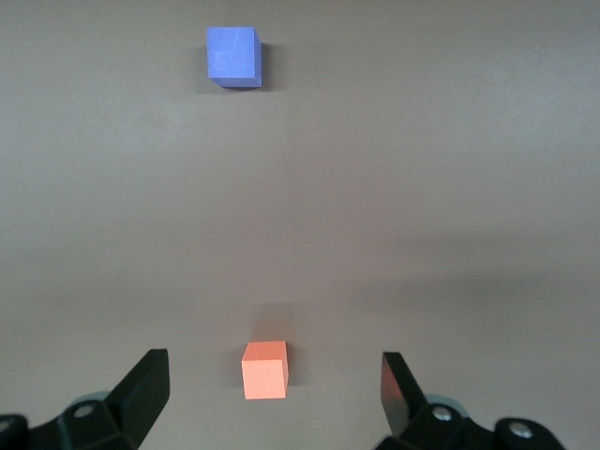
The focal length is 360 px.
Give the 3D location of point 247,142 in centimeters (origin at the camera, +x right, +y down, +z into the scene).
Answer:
(-7.9, -12.2, 52.6)

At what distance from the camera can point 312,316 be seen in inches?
22.52

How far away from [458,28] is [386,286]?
0.378 meters

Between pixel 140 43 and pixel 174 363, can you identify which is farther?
pixel 174 363

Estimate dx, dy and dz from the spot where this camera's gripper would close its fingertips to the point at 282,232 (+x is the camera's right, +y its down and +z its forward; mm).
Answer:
(-19, -51, 385)

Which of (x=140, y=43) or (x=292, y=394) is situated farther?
(x=292, y=394)

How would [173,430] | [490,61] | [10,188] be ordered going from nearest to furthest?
[490,61] < [10,188] < [173,430]

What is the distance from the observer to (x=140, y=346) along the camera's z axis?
59.0 cm

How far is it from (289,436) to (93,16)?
71.3 cm

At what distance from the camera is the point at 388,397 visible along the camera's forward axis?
137 millimetres

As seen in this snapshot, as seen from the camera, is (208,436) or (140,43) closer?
(140,43)

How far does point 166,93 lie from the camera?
516 millimetres

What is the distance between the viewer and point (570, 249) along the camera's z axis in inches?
21.28

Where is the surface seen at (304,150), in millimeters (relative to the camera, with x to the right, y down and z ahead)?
(3, -110, 526)

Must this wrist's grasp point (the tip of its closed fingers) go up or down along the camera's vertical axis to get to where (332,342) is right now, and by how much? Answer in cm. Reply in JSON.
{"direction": "down", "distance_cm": 12.6}

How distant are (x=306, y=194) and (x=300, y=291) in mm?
150

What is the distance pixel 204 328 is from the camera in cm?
58.1

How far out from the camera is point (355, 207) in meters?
0.538

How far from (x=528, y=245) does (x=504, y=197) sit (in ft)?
0.273

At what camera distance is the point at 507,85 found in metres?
0.501

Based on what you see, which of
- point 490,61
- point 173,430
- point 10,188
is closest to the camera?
point 490,61

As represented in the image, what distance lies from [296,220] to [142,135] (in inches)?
10.18

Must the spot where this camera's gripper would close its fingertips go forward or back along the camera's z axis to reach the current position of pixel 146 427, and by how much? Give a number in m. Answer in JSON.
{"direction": "back", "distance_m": 0.037}

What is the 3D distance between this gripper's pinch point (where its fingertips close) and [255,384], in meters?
0.413

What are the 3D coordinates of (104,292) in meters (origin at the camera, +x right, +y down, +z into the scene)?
(-0.315, 0.106, 0.574)

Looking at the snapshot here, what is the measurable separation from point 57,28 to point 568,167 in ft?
2.471

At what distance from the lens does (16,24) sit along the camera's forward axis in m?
0.505
